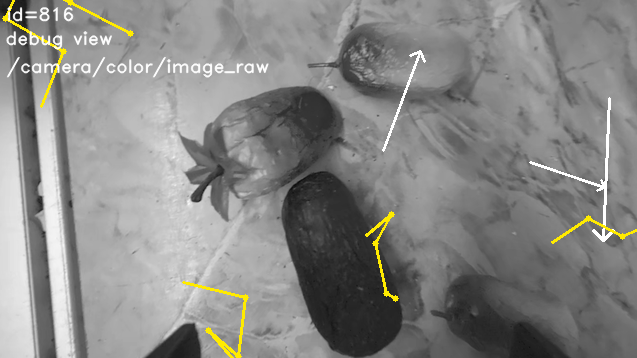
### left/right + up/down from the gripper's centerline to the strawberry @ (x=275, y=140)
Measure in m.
Left 0.038 m / up 0.026 m.

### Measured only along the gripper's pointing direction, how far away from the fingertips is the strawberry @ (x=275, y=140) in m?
0.082 m.

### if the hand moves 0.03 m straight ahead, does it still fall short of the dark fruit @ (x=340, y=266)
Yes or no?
Yes.

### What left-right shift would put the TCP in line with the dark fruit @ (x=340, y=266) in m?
Left 0.006 m.

